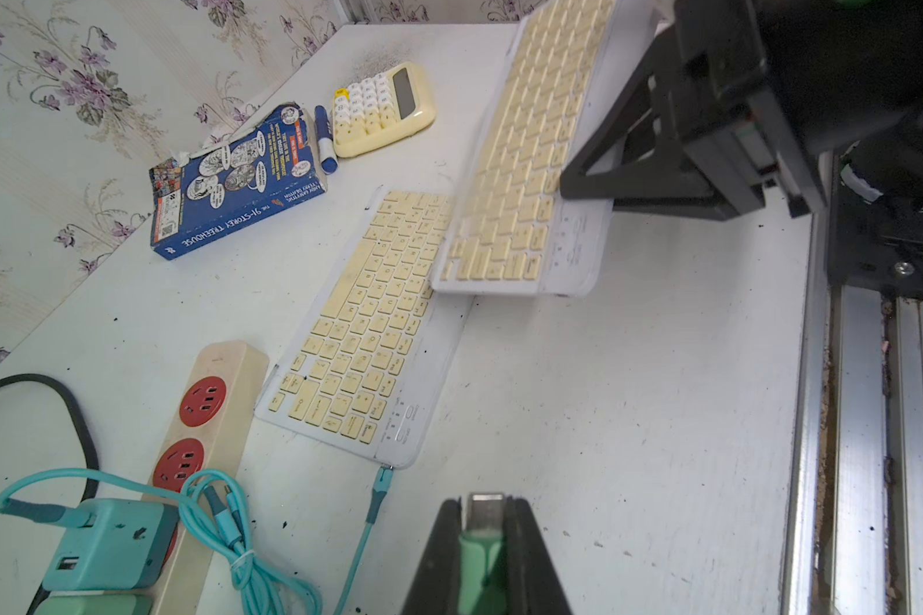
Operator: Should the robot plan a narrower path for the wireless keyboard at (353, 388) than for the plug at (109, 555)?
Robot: no
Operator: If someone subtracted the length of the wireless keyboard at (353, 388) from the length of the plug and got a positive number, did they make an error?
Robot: yes
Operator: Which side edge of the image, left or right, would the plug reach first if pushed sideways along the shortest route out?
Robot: left
